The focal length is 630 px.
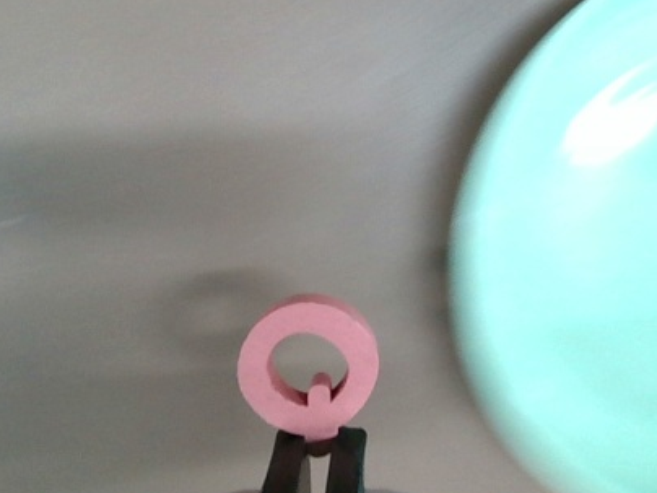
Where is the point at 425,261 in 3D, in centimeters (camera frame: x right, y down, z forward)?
(3.3, 0.5, 21.4)

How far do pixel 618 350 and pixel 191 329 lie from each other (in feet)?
0.486

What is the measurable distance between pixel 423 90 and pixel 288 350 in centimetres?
9.8

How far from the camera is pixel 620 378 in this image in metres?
0.218

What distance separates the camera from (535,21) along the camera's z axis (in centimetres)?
20.3

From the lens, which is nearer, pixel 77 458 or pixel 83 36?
pixel 83 36

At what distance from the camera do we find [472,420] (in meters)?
0.224

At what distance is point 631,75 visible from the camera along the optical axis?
199mm

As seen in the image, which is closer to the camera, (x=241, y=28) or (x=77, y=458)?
(x=241, y=28)

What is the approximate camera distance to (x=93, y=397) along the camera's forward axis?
8.55 inches

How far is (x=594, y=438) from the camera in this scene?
0.217 m

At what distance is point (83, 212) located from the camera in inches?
8.15

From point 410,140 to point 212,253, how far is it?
2.97 inches

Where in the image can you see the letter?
[309, 365]

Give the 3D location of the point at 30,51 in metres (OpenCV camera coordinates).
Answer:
(-0.093, -0.061, 0.198)

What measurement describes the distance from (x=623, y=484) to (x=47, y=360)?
0.203 metres

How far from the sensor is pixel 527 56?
20.5 cm
